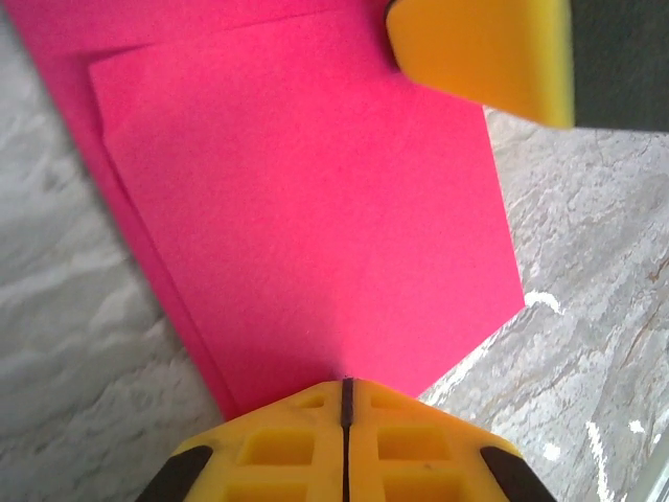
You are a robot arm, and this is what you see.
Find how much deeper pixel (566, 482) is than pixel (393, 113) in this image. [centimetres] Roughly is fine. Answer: About 6 cm.
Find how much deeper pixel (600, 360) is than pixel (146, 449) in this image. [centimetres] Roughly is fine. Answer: About 9 cm.
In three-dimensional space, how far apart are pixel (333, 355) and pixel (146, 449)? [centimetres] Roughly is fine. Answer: About 4 cm.
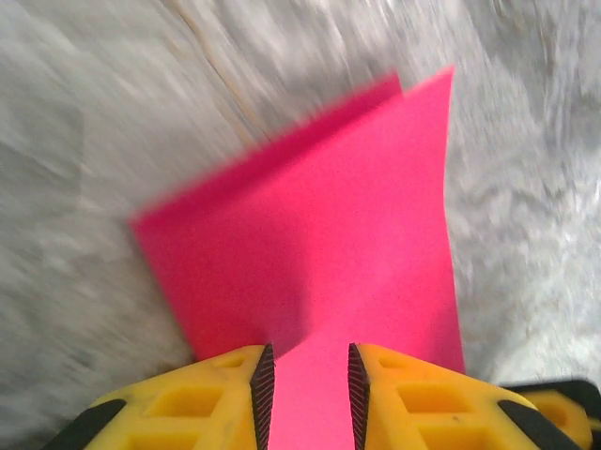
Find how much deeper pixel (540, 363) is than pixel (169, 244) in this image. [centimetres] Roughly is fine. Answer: About 17 cm.
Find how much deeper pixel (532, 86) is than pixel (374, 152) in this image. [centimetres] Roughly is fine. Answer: About 7 cm.
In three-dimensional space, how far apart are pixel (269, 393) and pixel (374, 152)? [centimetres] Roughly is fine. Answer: About 7 cm.
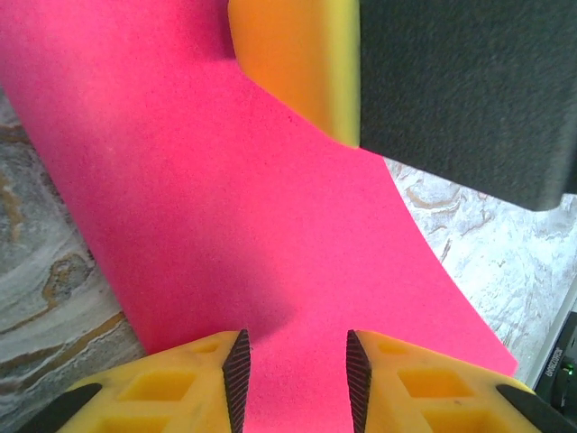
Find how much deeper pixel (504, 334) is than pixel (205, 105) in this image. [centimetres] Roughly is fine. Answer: About 18 cm.
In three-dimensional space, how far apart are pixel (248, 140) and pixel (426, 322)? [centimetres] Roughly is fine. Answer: About 12 cm.
